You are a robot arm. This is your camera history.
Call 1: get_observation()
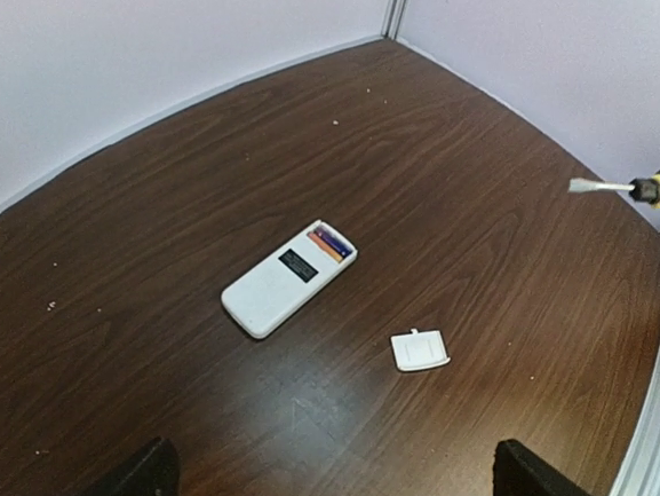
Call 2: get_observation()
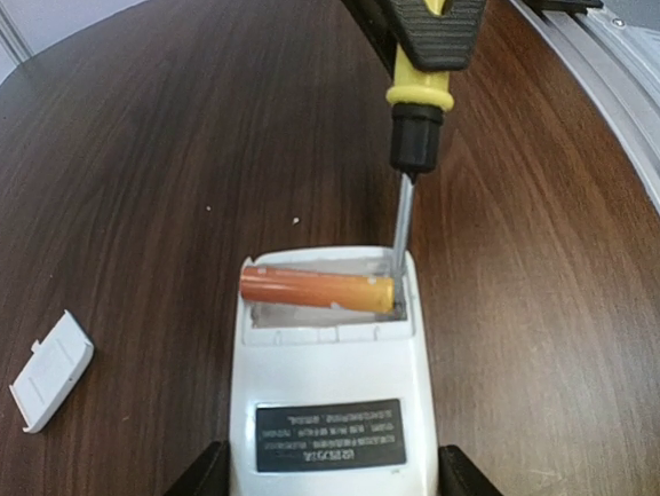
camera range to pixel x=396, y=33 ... 8.9 cm
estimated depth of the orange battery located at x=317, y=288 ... 10.6 cm
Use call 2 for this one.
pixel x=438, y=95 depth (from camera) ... 9.5 cm
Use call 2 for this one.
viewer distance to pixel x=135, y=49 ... 30.6 cm
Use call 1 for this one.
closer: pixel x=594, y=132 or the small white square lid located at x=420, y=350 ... the small white square lid located at x=420, y=350
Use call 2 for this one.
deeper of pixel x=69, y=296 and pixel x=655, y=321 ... pixel x=69, y=296
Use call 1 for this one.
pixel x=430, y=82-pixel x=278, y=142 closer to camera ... pixel x=278, y=142
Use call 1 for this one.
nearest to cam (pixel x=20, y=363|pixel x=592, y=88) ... pixel x=20, y=363
